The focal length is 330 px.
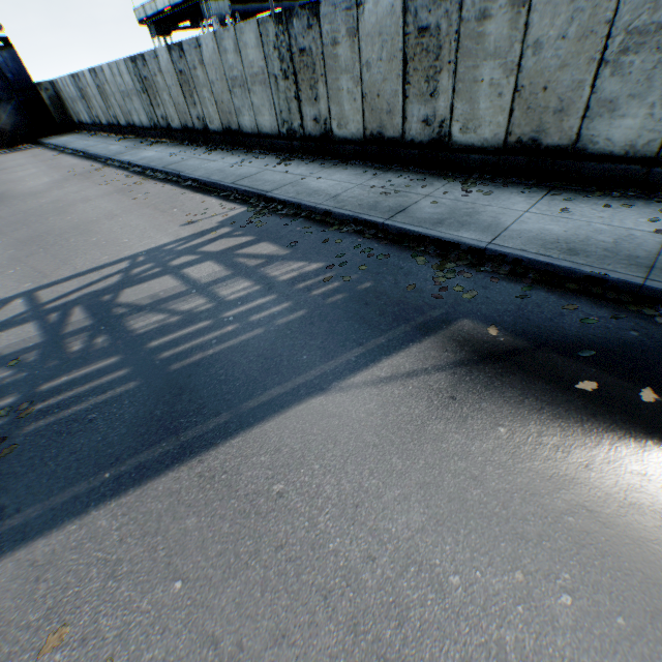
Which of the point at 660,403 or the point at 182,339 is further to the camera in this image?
the point at 182,339

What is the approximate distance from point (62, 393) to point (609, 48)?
359 inches

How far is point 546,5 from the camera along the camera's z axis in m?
5.28

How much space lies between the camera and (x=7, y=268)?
23.7 ft

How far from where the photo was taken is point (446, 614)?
2.05m

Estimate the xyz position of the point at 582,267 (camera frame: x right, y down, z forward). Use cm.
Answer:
(325, -82, 427)

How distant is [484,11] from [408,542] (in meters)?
8.22

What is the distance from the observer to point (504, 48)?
19.4ft

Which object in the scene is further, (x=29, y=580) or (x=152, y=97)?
(x=152, y=97)

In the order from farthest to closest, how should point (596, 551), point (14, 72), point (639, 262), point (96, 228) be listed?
point (14, 72) > point (96, 228) > point (639, 262) > point (596, 551)

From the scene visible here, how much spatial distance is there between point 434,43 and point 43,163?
2103cm

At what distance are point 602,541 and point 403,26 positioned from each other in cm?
898

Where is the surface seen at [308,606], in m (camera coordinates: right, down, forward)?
(-0.15, 1.80, 2.16)

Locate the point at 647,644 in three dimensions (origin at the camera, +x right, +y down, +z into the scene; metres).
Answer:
(1.76, 1.75, 1.85)

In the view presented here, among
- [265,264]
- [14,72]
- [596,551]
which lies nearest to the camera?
[596,551]

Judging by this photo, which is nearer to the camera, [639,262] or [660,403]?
[660,403]

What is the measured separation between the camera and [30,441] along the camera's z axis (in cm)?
350

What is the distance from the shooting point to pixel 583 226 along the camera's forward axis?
16.6 feet

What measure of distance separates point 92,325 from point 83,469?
2686mm

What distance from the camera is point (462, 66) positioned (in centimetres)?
649

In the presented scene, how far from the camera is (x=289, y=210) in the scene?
304 inches

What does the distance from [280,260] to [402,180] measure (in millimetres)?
3882

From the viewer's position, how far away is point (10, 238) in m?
8.79
